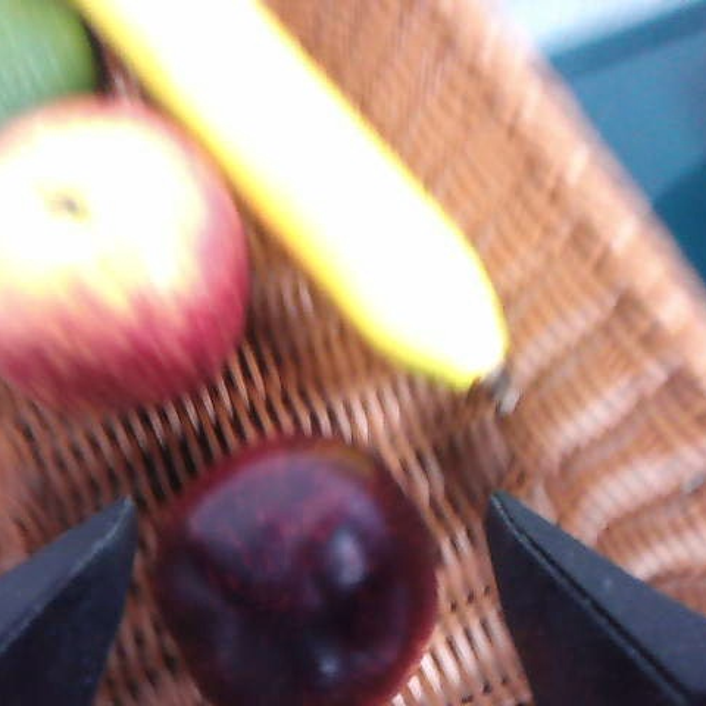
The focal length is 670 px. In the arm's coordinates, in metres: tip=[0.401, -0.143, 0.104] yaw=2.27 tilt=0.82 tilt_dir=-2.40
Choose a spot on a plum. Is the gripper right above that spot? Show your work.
Plum: pixel (300, 572)
Where the gripper would land: (321, 521)
Offset right in the image ≈ -0.004 m
Offset up in the image ≈ -0.010 m
Image right, in the arm's axes = (cos(yaw), sin(yaw)) = (cos(2.27), sin(2.27)) = (-0.644, 0.765)
Image up, in the arm's axes = (-sin(yaw), cos(yaw)) = (-0.765, -0.644)
Move = offset right × image right + offset up × image up = -0.004 × (-0.644, 0.765) + (-0.010) × (-0.765, -0.644) = (0.010, 0.003) m
Target = tip + move = (0.401, -0.143) + (0.010, 0.003) = (0.411, -0.140) m
Distance to move = √(0.010² + 0.003²) = 0.010 m
Lined up (within 0.02 m)? 0.010 < 0.02, so yes
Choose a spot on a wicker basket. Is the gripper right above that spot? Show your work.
Wicker basket: pixel (596, 440)
Where the gripper would land: (321, 521)
Offset right in the image ≈ 0.068 m
Offset up in the image ≈ 0.026 m
Image right, in the arm's axes = (cos(yaw), sin(yaw)) = (cos(2.27), sin(2.27)) = (-0.644, 0.765)
Image up, in the arm's axes = (-sin(yaw), cos(yaw)) = (-0.765, -0.644)
Move = offset right × image right + offset up × image up = 0.068 × (-0.644, 0.765) + 0.026 × (-0.765, -0.644) = (-0.064, 0.035) m
Target = tip + move = (0.401, -0.143) + (-0.064, 0.035) = (0.337, -0.108) m
Distance to move = √((-0.064)² + 0.035²) = 0.073 m
Lined up (within 0.02 m)? 0.073 ≥ 0.02, so no
